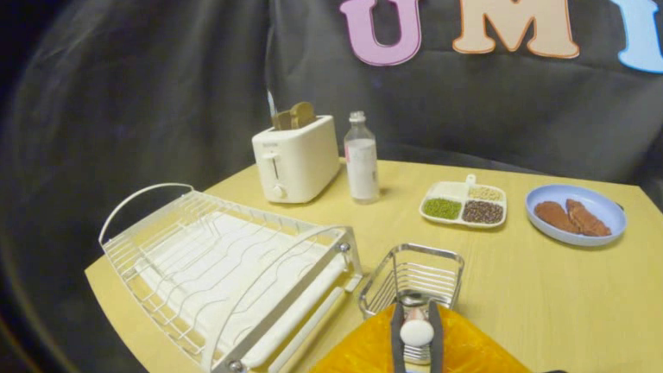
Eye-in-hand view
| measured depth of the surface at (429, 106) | 718 mm |
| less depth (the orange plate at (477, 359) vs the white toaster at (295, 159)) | The orange plate |
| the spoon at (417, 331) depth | 100 mm |
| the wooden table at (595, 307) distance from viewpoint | 192 mm |
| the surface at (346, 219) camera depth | 500 mm |
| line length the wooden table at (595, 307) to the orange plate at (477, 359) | 294 mm |
